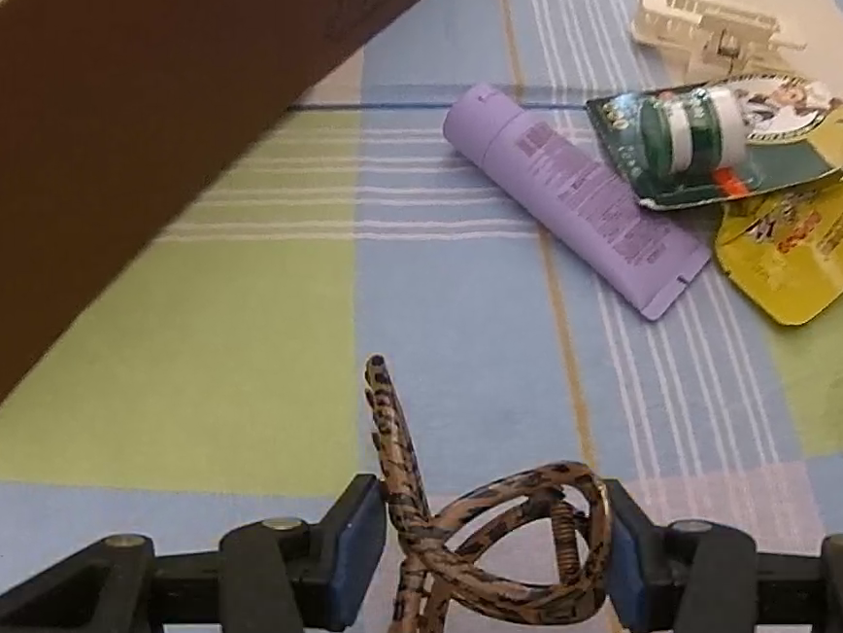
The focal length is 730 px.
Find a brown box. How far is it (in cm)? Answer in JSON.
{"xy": [118, 87], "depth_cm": 19.2}
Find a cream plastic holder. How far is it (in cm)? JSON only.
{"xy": [710, 24], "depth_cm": 30.9}
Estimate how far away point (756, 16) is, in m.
0.329
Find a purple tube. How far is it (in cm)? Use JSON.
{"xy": [574, 194], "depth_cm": 25.5}
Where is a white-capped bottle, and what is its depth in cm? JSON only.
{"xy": [700, 141], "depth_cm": 25.0}
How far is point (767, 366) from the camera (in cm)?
24.4
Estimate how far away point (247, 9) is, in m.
0.229
